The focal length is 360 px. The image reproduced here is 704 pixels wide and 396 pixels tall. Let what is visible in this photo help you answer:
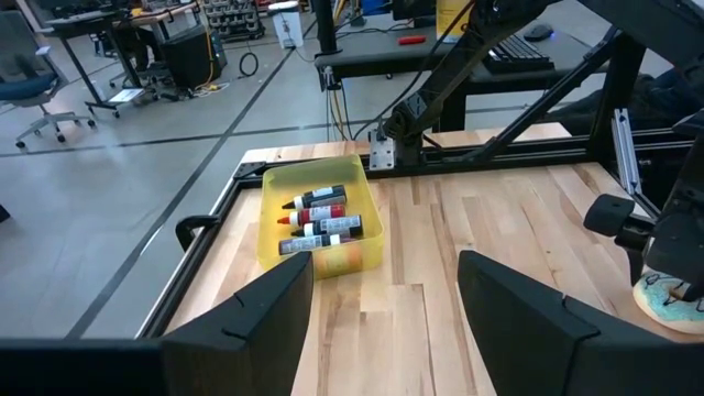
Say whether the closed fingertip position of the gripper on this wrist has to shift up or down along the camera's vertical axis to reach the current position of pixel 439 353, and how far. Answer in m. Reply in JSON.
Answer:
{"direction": "down", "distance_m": 0.159}

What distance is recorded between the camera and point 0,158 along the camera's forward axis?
3314 mm

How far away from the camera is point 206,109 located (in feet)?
12.281

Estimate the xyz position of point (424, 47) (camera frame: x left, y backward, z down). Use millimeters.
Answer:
(-189, -976, -422)

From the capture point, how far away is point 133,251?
6.622 feet

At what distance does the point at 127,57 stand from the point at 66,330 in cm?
326.2

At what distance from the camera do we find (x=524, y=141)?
2.438 ft

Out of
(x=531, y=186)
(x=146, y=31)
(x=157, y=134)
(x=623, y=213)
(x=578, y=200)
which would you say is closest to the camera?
(x=623, y=213)

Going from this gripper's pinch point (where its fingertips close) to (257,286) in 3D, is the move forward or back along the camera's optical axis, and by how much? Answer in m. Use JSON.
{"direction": "back", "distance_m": 0.030}

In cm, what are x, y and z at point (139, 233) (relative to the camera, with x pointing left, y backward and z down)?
(131.1, -214.8, 19.7)

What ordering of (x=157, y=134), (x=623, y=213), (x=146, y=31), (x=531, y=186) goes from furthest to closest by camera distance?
(x=146, y=31), (x=157, y=134), (x=531, y=186), (x=623, y=213)

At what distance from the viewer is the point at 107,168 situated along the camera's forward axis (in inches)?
114.29

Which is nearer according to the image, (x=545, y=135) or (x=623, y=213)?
(x=623, y=213)

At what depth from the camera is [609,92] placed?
0.598m

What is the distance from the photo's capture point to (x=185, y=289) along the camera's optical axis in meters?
0.544

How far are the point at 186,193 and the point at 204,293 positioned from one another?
7.035 ft

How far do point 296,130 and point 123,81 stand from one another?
8.379ft

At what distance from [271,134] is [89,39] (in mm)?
2980

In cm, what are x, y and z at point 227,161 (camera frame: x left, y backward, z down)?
(99.2, -275.8, -31.1)

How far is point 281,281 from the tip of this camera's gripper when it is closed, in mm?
39

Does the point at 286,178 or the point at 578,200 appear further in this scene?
the point at 286,178

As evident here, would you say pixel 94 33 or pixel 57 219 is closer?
pixel 57 219

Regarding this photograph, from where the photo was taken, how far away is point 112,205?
8.013ft

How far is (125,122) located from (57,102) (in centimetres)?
116.8

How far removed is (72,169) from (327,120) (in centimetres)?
218.7

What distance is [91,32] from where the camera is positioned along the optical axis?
11.522 ft

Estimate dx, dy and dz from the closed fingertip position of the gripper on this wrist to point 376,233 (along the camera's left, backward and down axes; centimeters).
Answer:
(-2.2, -42.9, 3.0)
